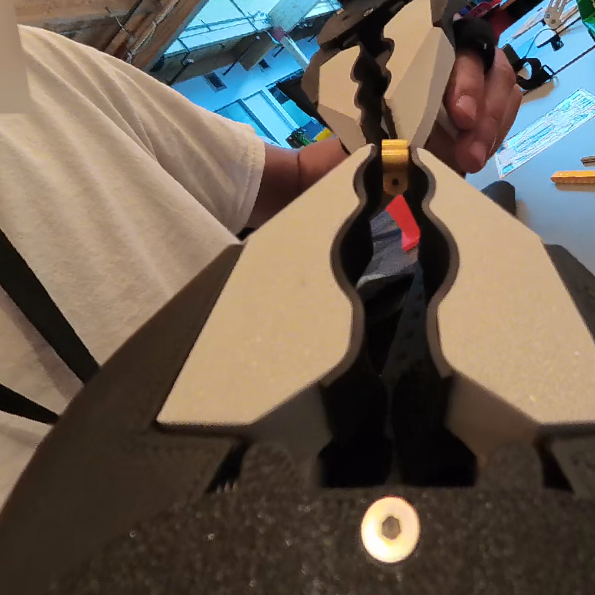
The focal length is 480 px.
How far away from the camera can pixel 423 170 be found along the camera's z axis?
11.3 centimetres

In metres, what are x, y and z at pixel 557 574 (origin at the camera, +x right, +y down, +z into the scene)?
(0.026, 0.026, 0.048)

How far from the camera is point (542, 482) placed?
5.8cm

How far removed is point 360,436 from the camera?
274mm

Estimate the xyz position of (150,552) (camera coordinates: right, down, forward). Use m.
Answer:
(-0.013, 0.024, 0.058)

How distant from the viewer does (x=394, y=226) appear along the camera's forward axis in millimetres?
3287

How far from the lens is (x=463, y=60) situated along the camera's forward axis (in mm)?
178

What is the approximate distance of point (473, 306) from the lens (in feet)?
0.258

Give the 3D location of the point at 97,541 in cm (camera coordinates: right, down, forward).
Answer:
(-2.0, 2.5, 6.5)

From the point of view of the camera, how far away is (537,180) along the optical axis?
1.329 feet

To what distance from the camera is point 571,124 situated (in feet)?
1.452

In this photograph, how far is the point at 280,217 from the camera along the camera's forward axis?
105 mm
